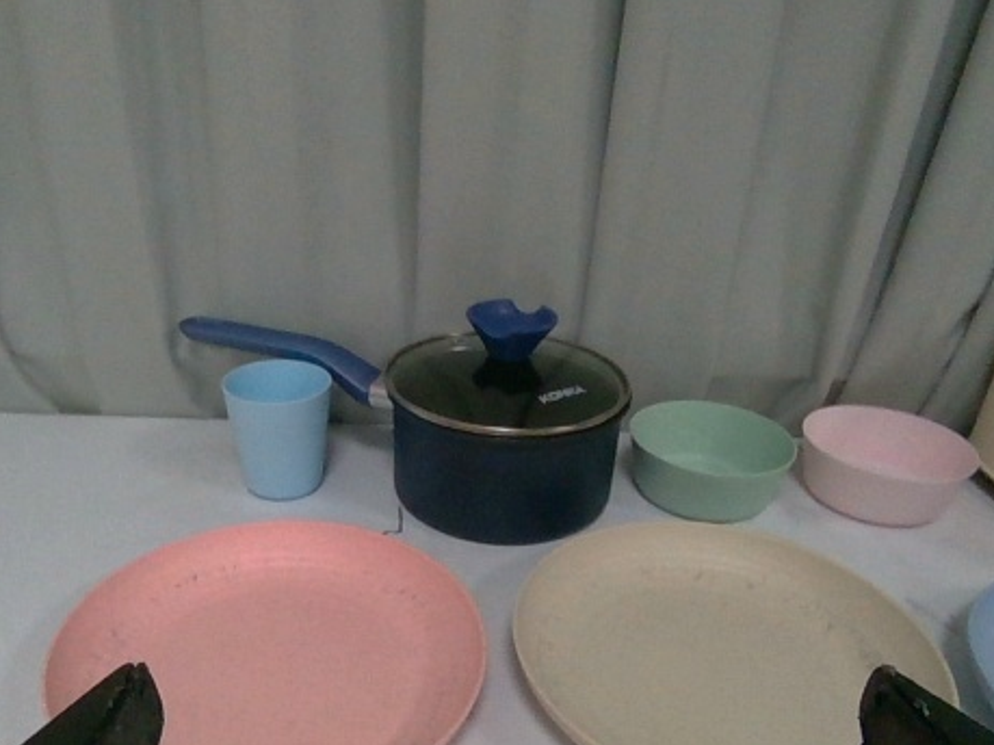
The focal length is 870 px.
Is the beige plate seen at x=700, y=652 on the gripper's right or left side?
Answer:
For the beige plate seen at x=700, y=652, it's right.
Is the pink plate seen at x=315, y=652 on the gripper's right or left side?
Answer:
For the pink plate seen at x=315, y=652, it's left.
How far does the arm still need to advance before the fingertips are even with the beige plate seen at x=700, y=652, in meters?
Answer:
It's 0.293m.
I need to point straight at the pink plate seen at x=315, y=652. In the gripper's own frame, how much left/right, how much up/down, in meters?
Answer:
Go 0.063m left and 0.250m down.
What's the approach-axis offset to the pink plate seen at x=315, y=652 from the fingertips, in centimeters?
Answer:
About 29.6cm, forward only.
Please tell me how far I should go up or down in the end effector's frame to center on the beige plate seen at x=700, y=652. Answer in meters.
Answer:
Shift 0.248m down.
